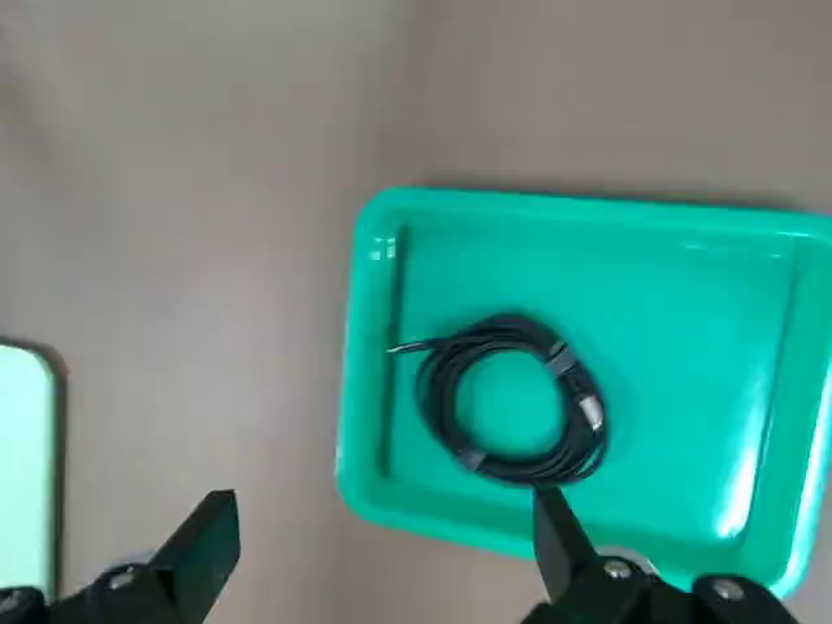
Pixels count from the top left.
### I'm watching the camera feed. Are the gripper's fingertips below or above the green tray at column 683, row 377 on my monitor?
The gripper's fingertips appear below the green tray at column 683, row 377 in the frame.

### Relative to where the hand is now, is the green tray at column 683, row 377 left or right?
Pretty sure it's right.

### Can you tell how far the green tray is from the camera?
The camera is 0.36m from the green tray.

